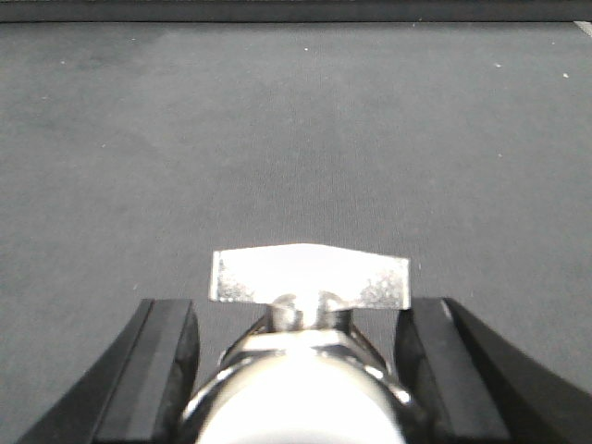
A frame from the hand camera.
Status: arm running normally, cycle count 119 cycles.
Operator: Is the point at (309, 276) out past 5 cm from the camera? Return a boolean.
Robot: true
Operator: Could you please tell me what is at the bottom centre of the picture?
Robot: It is a shiny, metallic-looking object with a pale, flat bar across its top and a bright, rounded front.
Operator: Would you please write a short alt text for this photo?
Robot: A shiny object with a flat bar on top, seen between two black gripper fingers against a dark grey speckled surface.
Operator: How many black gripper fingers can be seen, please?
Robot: There are two black gripper fingers in view.
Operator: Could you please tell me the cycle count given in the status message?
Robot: 119 cycles.
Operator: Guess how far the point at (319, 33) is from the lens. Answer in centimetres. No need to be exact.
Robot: 82 cm
